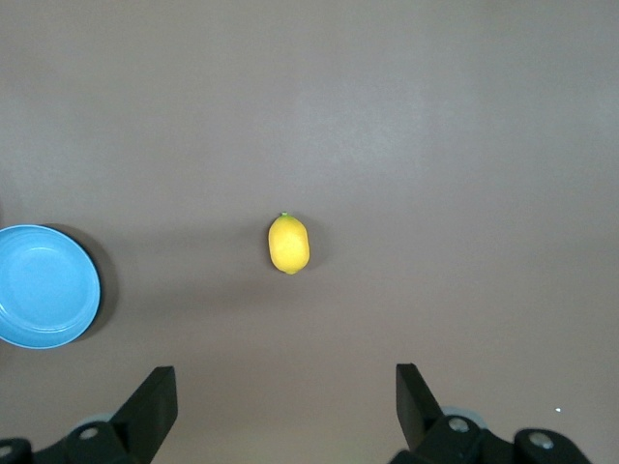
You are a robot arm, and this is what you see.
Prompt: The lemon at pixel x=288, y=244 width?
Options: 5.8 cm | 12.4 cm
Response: 5.8 cm

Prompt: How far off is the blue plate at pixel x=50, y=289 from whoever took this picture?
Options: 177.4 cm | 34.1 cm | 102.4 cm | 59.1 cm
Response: 59.1 cm

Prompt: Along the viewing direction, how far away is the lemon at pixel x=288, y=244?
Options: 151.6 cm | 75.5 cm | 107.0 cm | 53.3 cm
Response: 53.3 cm

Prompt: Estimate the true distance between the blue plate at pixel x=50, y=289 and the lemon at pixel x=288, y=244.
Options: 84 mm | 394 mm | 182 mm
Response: 394 mm

